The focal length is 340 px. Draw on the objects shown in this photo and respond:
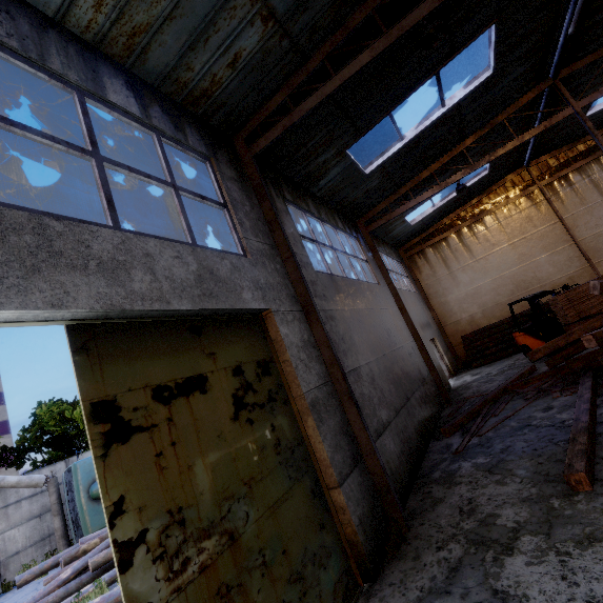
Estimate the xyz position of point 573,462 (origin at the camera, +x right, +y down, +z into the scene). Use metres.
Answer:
(3.84, 2.27, 4.82)

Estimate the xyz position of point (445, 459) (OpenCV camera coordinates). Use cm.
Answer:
(314, 343, 747)

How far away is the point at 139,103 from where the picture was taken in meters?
4.83

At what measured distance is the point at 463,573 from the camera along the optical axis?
402 centimetres

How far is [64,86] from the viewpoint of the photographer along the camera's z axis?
3868mm

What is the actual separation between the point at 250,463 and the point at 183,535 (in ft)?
3.46

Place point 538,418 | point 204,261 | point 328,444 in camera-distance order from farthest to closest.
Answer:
1. point 538,418
2. point 328,444
3. point 204,261

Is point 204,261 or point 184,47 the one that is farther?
point 184,47

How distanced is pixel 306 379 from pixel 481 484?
353cm

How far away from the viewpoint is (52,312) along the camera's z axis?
2.68m

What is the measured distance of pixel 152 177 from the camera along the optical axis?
4437 millimetres

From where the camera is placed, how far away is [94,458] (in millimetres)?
2663

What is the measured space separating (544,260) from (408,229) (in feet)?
23.7

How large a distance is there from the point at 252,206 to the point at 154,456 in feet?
15.2

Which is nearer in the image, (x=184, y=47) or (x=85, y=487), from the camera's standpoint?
(x=184, y=47)

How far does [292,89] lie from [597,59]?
436 inches

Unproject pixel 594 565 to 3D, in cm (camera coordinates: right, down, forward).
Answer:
(286, 258, 338)

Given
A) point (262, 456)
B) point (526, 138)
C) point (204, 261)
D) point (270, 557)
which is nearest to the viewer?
point (270, 557)

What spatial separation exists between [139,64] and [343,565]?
7630 millimetres

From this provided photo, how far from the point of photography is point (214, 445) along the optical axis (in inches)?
142

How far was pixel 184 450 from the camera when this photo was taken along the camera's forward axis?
3.31 m

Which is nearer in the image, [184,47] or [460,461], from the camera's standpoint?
[184,47]

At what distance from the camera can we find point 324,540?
14.4ft
